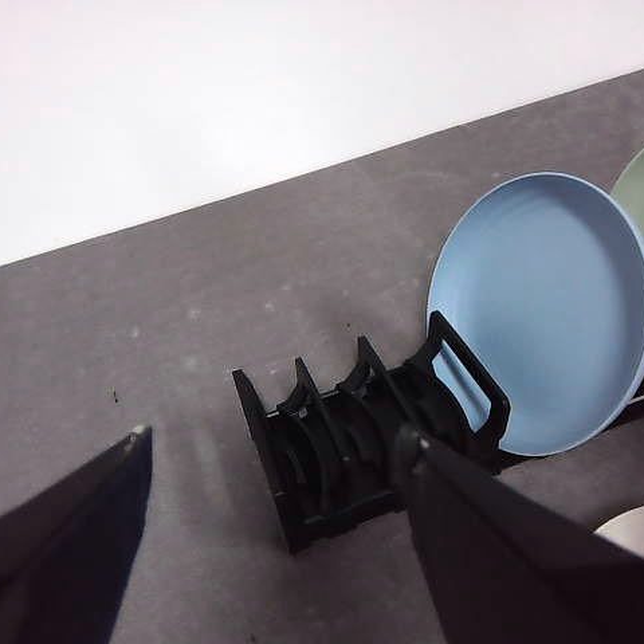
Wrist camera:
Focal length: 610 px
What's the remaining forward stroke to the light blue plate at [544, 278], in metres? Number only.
0.326
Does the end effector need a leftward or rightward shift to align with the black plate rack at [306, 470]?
right
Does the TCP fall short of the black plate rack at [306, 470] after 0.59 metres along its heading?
No.
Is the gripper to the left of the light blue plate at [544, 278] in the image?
Yes.
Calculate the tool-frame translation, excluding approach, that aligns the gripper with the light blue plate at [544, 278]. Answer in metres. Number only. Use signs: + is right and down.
[0.201, 0.057]
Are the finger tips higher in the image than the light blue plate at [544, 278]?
No.
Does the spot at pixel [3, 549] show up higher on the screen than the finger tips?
No.
